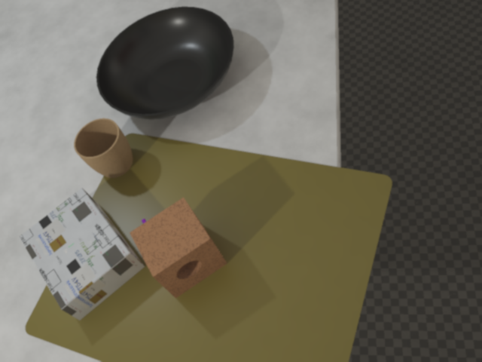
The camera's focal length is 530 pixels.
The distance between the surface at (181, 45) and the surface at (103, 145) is 175 mm.
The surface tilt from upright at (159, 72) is 90 degrees.
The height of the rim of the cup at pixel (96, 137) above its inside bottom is 47 mm.
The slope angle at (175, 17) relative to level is 61 degrees.
